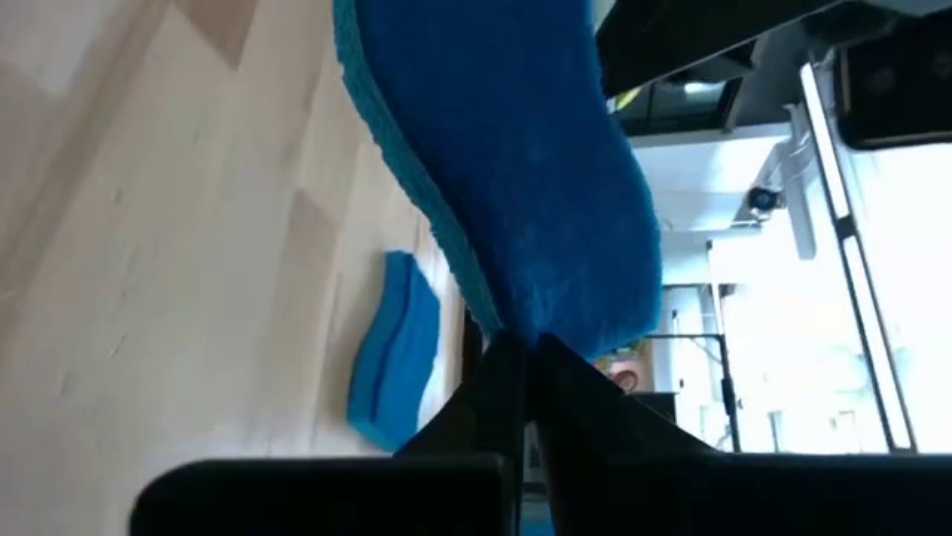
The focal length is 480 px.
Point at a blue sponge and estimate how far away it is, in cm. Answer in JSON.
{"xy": [470, 72], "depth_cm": 9.4}
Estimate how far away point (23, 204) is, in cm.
10.2
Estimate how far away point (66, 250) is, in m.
0.110
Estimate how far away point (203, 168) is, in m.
0.151
